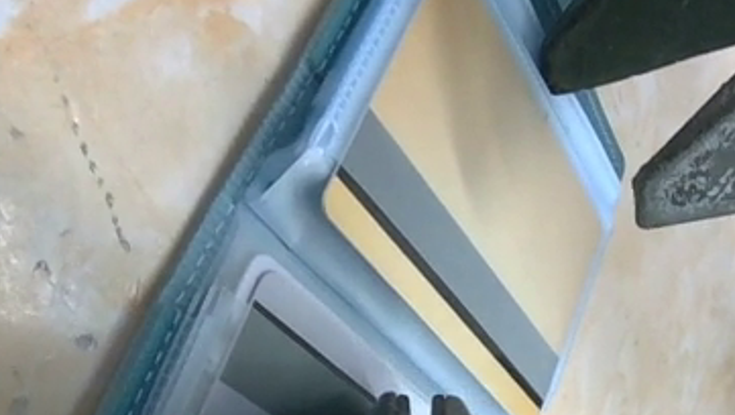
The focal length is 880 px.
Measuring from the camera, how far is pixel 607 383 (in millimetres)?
241

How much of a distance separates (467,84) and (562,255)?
52 millimetres

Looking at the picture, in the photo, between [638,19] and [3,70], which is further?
[638,19]

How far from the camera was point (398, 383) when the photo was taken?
6.09 inches

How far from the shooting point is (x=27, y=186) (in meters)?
0.109

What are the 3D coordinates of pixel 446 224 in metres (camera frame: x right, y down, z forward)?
(0.014, 0.003, 0.156)

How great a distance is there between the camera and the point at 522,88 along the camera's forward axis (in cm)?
17.4

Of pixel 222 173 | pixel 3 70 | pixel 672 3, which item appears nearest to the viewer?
pixel 3 70

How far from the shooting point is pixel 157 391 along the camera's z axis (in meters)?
0.117

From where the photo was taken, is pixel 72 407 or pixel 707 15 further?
pixel 707 15

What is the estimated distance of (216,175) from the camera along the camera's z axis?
0.427 ft

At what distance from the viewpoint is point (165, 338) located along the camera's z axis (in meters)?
0.121

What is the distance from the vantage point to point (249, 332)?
12.7 cm

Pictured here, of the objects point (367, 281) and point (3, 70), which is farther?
point (367, 281)

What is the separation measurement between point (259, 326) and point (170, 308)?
0.013m

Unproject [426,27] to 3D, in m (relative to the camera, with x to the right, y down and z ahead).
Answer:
(0.010, -0.030, 0.150)

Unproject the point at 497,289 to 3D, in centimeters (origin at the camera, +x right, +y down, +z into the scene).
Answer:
(2.6, 1.6, 17.1)

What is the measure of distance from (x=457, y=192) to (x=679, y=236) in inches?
5.38

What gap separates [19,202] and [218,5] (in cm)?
4.0

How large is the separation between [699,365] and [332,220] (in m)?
0.211

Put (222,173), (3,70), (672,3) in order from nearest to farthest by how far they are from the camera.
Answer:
(3,70) < (222,173) < (672,3)

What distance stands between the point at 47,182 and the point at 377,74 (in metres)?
0.053

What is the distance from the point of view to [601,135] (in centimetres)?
20.9
